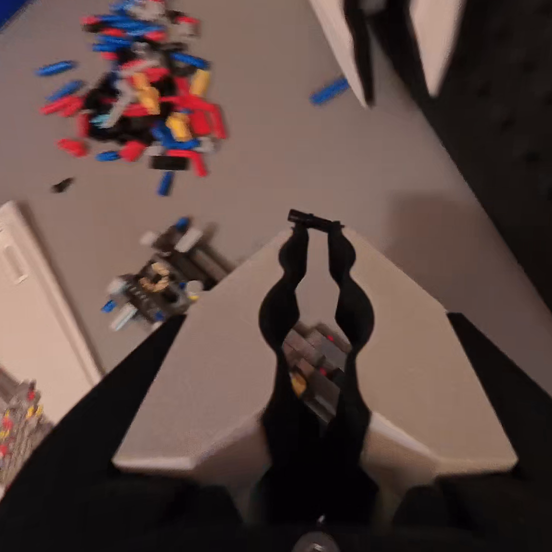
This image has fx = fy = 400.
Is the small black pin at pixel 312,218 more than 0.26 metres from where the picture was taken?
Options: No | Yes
No
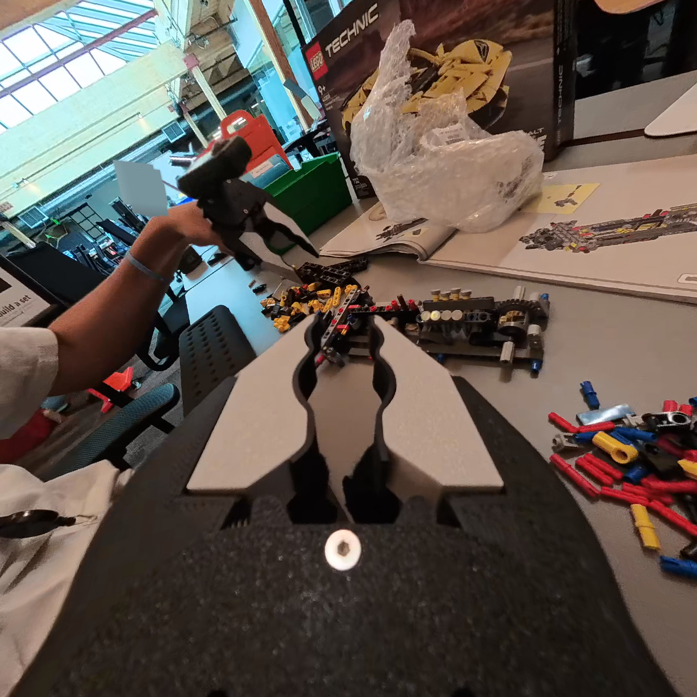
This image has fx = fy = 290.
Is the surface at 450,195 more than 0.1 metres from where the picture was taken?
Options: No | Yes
Yes
